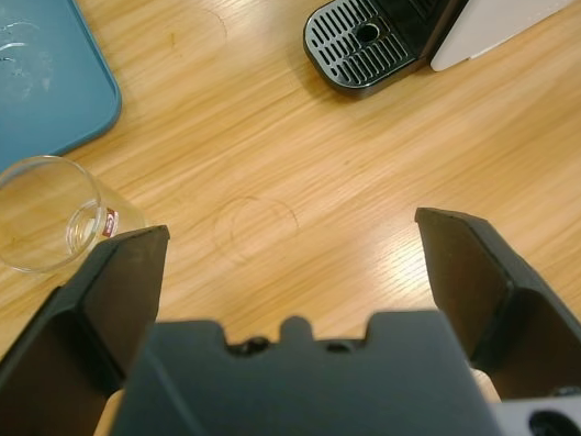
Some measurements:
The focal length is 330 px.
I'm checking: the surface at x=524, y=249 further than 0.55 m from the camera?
no
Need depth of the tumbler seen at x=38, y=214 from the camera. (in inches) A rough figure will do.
approx. 11 in
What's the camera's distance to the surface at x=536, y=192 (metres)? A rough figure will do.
approx. 0.29 m
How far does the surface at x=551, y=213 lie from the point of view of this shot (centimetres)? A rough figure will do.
approx. 29 cm
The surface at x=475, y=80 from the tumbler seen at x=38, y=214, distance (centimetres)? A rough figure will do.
approx. 41 cm
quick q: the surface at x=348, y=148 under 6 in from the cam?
no
